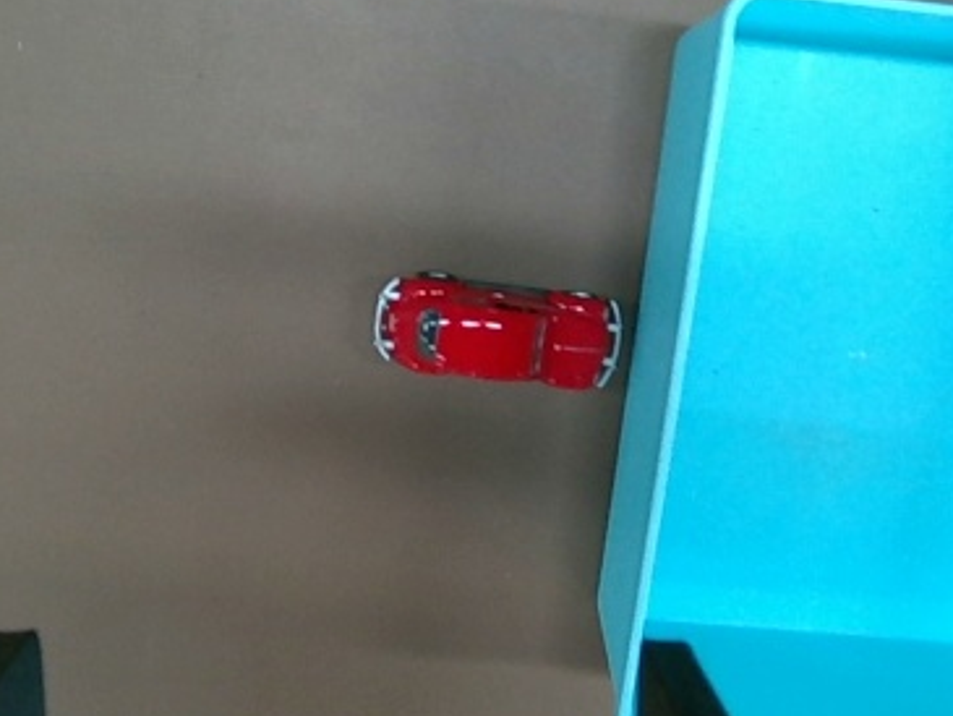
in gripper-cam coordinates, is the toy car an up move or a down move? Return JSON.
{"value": "up"}

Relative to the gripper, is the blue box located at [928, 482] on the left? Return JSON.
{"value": false}

